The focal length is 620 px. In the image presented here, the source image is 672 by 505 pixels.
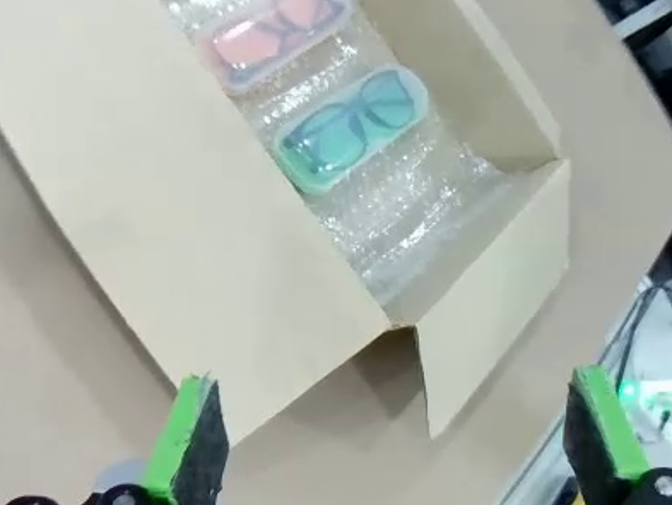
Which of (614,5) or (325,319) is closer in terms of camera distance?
(325,319)

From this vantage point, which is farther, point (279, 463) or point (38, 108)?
point (279, 463)

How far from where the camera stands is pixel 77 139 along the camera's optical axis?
13.88 inches

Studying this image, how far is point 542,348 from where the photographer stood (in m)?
0.590

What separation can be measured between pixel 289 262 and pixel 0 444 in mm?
218

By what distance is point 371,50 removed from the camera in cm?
56.0

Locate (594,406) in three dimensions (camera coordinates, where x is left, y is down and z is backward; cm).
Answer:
(-5.2, 3.2, -11.6)

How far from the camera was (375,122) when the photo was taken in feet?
1.656

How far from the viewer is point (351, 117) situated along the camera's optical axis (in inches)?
19.31

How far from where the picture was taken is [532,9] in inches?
28.87

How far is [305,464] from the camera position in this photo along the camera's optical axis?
0.438m

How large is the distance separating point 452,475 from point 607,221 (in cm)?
37.9

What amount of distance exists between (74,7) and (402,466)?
41.3cm

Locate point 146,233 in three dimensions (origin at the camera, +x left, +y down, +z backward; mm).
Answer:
(113, -10, -359)

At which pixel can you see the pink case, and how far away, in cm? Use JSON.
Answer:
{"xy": [279, 24], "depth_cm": 48.6}

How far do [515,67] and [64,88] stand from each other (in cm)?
38.5

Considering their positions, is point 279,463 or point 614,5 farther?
point 614,5

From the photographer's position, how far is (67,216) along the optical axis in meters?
0.351
